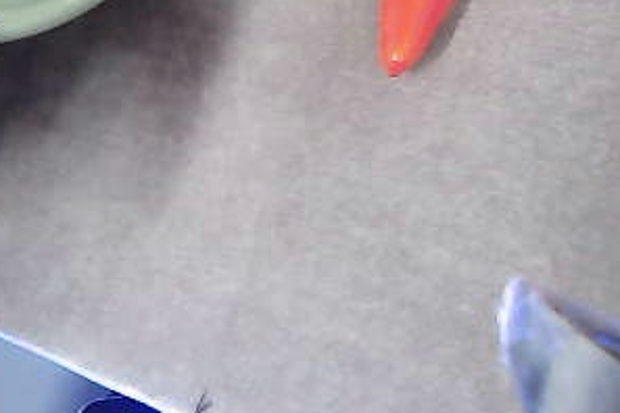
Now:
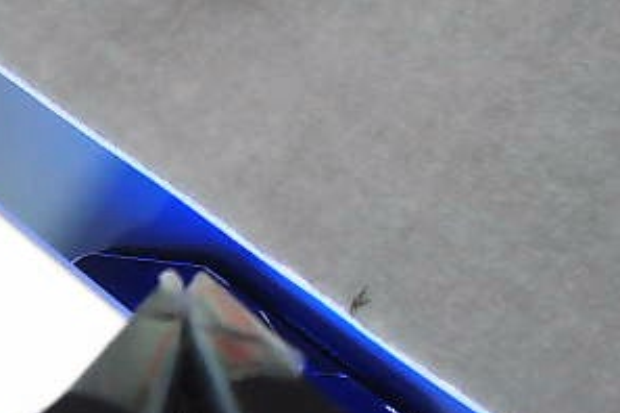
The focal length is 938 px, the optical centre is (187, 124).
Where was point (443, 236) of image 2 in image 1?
[267, 313]
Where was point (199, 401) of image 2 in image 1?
on the gripper
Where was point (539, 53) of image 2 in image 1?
[315, 99]
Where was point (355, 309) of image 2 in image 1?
out of view
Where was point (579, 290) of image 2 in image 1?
[408, 335]
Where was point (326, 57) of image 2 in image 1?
[121, 158]
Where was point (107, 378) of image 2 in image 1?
on the gripper
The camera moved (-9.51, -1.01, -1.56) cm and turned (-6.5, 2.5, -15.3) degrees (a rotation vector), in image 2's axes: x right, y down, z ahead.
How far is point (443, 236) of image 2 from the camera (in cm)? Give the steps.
In image 1: (267, 313)
Lens distortion: small
With the camera's turn undone = (267, 313) rotated by (6.5, -2.5, 15.3) degrees = (188, 214)
Shift in x = 188 - 443 = -255 px
Pixels from centre = 188 - 187 = 1 px
Depth = (focal length × move right - pixels from centre × move ahead) / shift = (938 × (-9.51) - 1 × (-1.56)) / (-255) = (-8920.38 - (-1.56)) / (-255) = -8918.82 / (-255) = 35.0 cm
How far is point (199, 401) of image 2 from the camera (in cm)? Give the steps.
In image 1: it moves with the camera, so can't triangulate
Depth ≈ 10.9 cm
